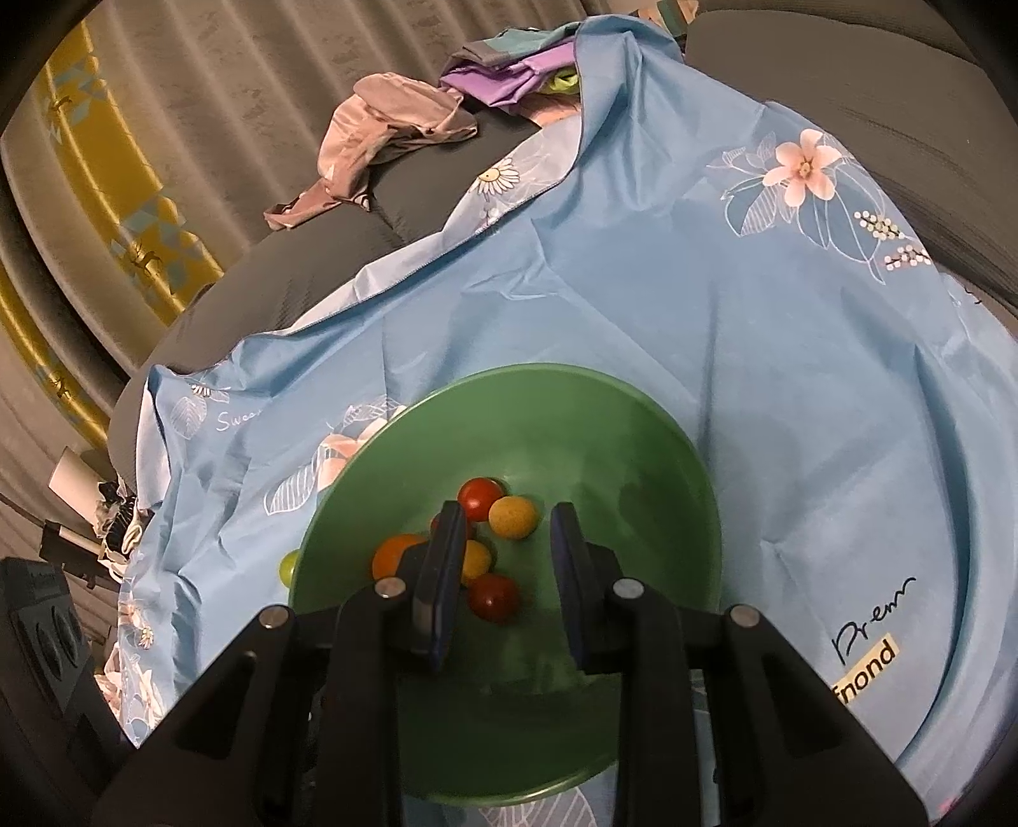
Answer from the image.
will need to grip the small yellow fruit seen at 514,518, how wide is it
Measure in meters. roughly 0.029 meters
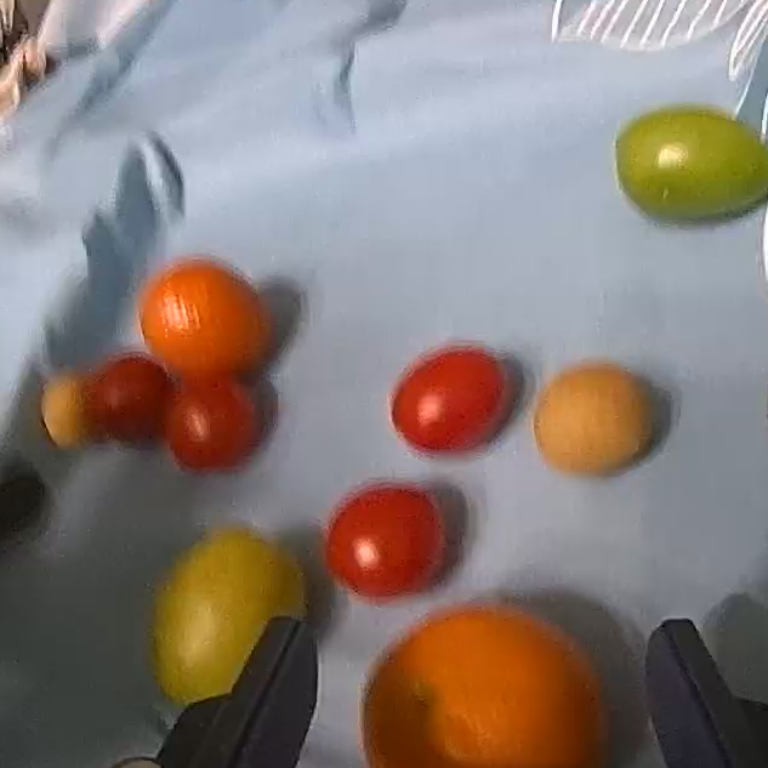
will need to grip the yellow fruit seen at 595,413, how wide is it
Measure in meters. roughly 0.026 meters
